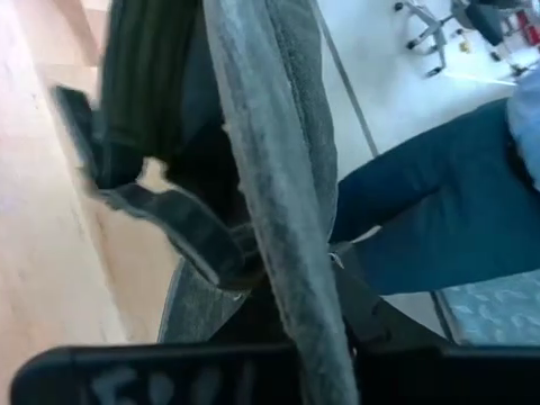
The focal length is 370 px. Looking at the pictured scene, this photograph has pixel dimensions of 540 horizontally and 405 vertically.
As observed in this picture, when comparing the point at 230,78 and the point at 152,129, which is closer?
the point at 230,78

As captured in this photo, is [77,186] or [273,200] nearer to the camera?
[273,200]

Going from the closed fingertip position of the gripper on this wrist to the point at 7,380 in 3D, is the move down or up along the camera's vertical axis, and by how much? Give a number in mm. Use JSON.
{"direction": "down", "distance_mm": 66}

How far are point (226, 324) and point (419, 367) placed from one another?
1.35 inches

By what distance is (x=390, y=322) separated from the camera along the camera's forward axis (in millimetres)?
66

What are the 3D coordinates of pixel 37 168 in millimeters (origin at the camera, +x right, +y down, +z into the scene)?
(-135, -20, 212)

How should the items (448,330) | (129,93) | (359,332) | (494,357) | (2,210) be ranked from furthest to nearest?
(448,330) → (2,210) → (129,93) → (359,332) → (494,357)

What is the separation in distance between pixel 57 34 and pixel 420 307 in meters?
1.988

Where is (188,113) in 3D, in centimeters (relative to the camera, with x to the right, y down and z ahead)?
(-2.7, -3.0, 12.2)

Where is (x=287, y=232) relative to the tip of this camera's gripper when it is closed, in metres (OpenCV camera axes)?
(-0.009, -0.015, -0.043)

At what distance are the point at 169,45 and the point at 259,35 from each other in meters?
0.053

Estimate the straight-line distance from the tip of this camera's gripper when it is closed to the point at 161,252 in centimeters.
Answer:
15.9

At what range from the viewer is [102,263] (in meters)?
0.218

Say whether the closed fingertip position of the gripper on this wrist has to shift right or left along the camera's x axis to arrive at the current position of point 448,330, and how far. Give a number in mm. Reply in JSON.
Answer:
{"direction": "right", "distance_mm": 980}

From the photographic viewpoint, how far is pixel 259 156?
0.067 metres

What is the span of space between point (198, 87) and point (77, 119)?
43 mm

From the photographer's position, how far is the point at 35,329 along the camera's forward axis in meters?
0.188

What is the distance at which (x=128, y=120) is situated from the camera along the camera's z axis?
4.66 inches

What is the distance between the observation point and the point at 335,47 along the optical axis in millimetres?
2124

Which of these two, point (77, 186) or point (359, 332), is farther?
point (77, 186)

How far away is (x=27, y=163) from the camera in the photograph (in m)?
0.209

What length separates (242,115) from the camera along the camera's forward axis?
6.7 centimetres

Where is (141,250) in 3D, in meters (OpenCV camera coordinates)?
(-0.083, 0.031, 0.236)

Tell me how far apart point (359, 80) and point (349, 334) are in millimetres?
2320

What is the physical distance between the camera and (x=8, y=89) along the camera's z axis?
0.704 feet

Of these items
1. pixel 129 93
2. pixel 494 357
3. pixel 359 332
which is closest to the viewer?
pixel 494 357

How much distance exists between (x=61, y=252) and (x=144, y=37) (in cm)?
14.7
